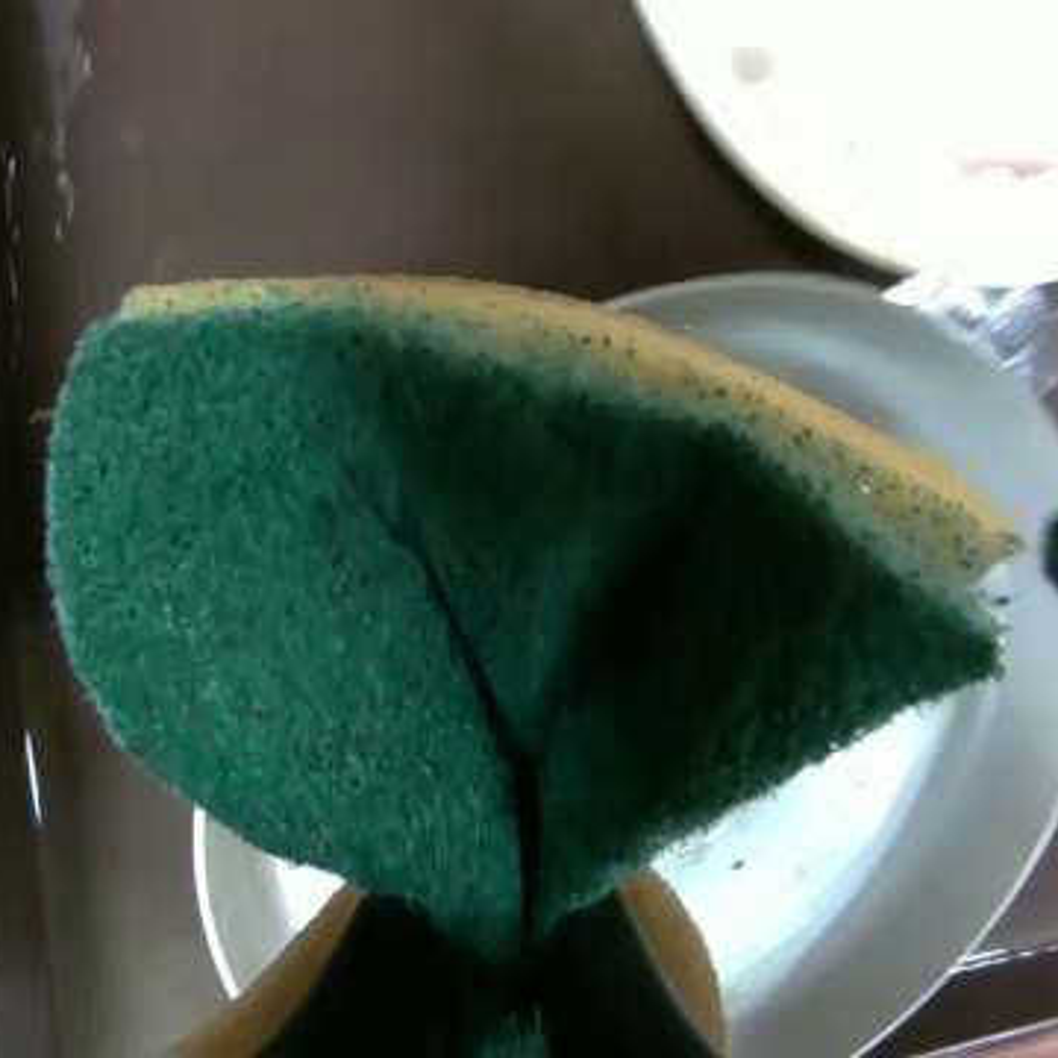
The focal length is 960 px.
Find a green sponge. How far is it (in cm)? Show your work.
Position in the image: (506, 583)
Edges: (66, 387), (809, 759)
Size in pixels = √((809 - 66)² + (759 - 387)²) = 831 px
Physical size ≈ 5.8 cm
Depth = focal length × physical size / size in pixels = 960 × 5.8 / 831 = 6.7 cm
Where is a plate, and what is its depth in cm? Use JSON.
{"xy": [844, 883], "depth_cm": 22.0}
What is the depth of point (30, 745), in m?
0.16
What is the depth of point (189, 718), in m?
0.07
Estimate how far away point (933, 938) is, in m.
0.23
